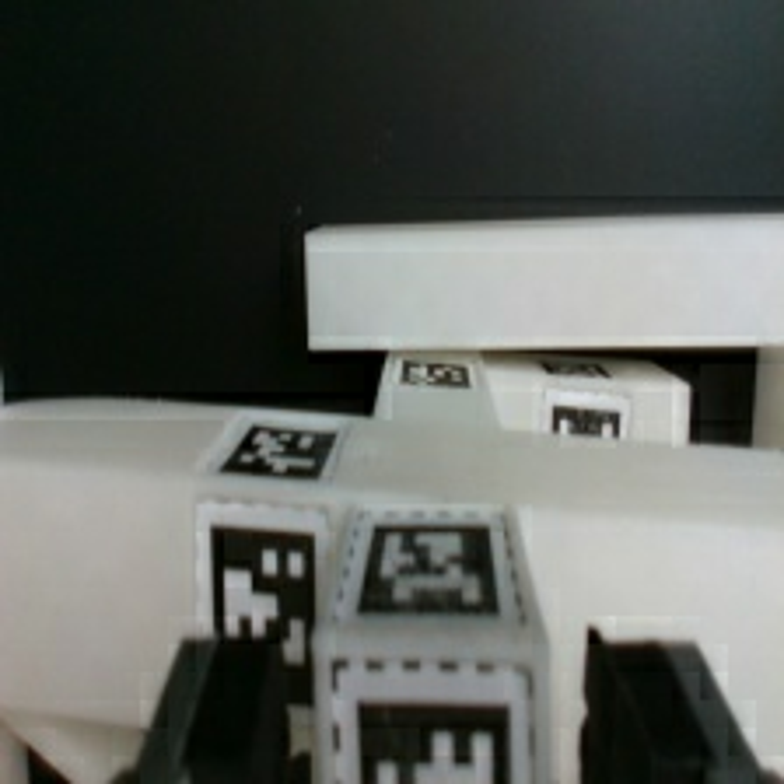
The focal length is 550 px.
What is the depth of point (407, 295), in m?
0.160
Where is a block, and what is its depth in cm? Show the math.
Location: (432, 656)
Opposite edges: (316, 645), (544, 645)
Span in the image = 544 - 316 = 228 px
Actual span ≈ 2.7 cm
Distance from the camera = focal length · actual span / span in the image = 550 · 2.7 / 228 = 6.5 cm
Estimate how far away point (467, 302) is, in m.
0.160
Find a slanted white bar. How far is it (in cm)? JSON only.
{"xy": [680, 278], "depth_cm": 15.7}
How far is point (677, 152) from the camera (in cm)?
18.1
